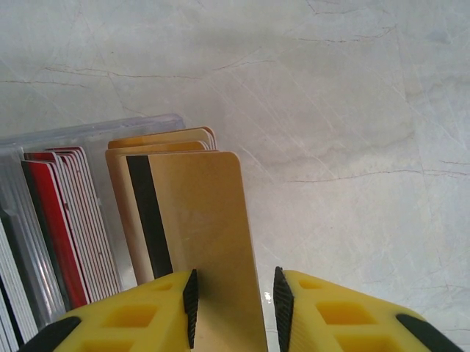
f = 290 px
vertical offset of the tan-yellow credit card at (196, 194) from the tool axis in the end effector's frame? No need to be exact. up by 31 millimeters
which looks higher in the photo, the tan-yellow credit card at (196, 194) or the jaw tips the tan-yellow credit card at (196, 194)
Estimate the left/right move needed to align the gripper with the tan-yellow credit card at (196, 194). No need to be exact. left by 12 millimeters
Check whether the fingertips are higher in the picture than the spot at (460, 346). yes
